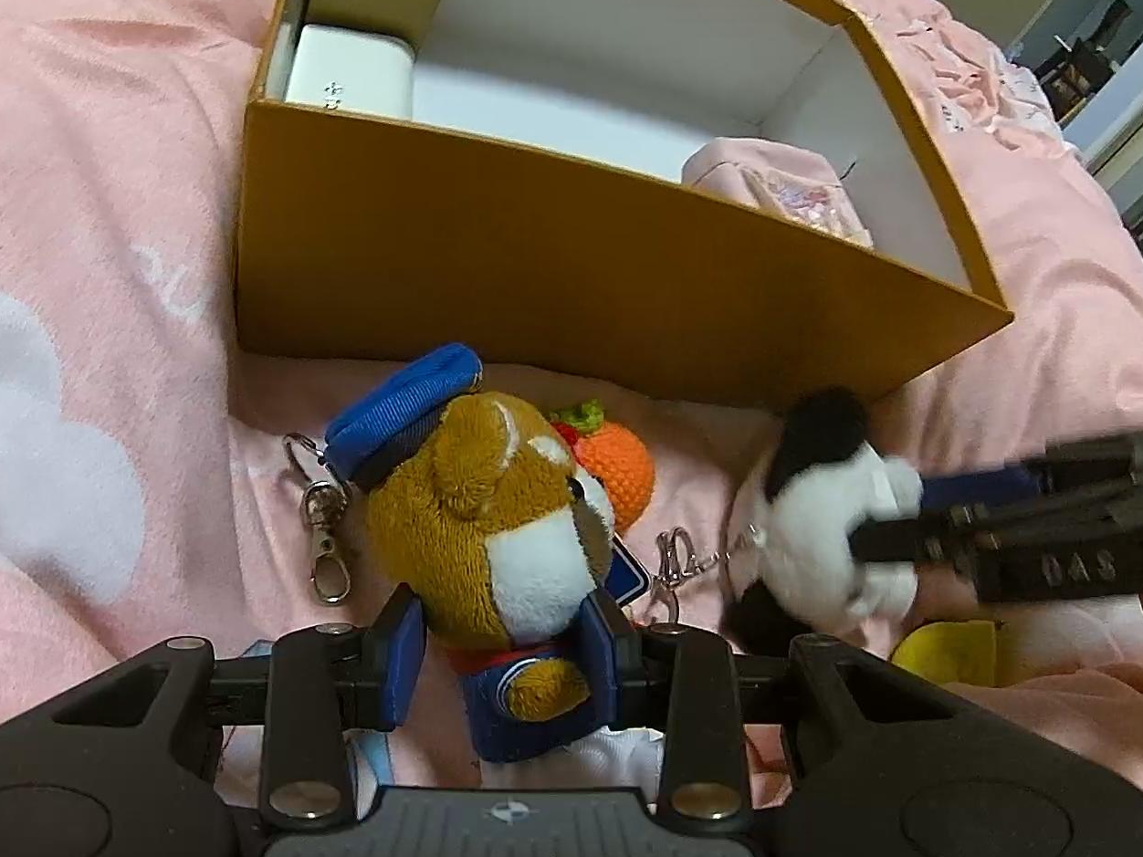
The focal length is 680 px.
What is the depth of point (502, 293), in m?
0.213
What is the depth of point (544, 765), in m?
0.141
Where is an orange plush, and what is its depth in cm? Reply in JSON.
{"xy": [604, 449], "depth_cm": 21.9}
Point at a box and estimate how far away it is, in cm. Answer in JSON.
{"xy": [529, 223], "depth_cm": 18.3}
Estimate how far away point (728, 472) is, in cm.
28.2
